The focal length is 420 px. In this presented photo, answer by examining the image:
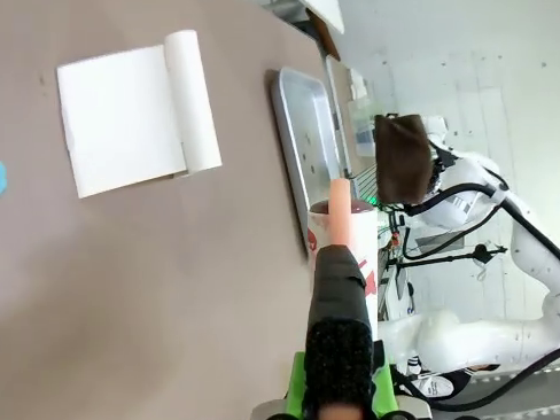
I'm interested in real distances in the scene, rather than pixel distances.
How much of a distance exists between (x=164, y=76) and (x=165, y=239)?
0.151 m

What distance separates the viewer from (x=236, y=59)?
58.0 cm

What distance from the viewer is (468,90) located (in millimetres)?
3173

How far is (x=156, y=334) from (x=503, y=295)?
3.695 metres

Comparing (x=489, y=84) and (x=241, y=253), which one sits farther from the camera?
(x=489, y=84)

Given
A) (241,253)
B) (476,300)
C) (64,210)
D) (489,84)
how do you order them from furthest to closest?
1. (476,300)
2. (489,84)
3. (241,253)
4. (64,210)

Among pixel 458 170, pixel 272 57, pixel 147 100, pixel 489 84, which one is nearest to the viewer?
pixel 147 100

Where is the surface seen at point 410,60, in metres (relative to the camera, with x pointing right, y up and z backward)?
(1.096, 1.304, -3.316)

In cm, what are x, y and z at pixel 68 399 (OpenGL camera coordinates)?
(-14.8, -12.7, -24.1)

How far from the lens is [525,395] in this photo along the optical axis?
3.138m

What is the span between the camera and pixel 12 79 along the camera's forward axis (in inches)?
9.35

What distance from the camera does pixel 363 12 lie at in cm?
335.4

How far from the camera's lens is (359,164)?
7.121 ft

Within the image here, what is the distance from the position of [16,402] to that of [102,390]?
0.077 meters

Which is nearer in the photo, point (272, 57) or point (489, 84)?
point (272, 57)

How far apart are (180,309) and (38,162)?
19.4 cm

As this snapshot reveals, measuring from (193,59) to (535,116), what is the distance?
3.526 m

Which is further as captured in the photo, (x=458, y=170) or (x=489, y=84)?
(x=489, y=84)

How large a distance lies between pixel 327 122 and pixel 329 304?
0.830 m

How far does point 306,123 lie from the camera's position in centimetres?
84.0

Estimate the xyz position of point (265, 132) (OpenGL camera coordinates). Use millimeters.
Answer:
(-23, 120, -637)

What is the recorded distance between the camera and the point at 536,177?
3079mm

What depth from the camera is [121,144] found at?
0.296 metres
